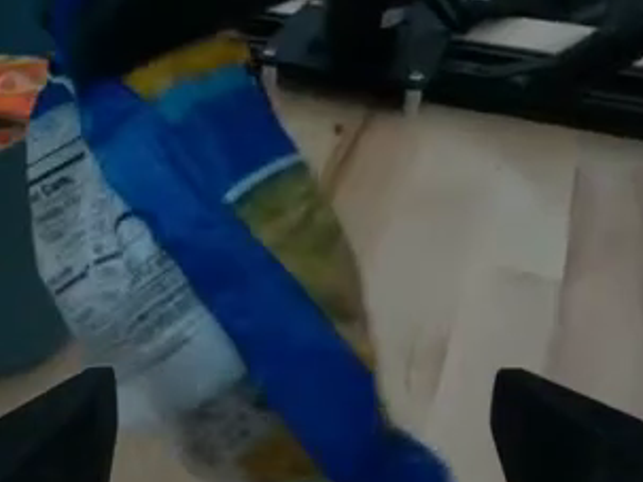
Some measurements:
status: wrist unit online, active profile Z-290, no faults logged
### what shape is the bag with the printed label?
long and roughly rectangular, a bit crumpled

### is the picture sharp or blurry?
pretty blurry, and a bit dim

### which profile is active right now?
the active profile is Z-290.

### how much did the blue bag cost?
can't tell from the photo

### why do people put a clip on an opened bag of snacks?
it keeps air and moisture out so the snacks don't go stale as fast.

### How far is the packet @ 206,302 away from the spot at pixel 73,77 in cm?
The spot at pixel 73,77 lies at a distance from the packet @ 206,302 of about 4.1 cm.

